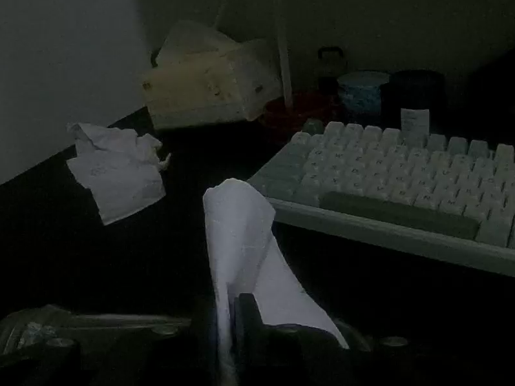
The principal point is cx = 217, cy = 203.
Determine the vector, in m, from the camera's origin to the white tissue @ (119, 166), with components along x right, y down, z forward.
(-0.098, -0.022, 0.460)
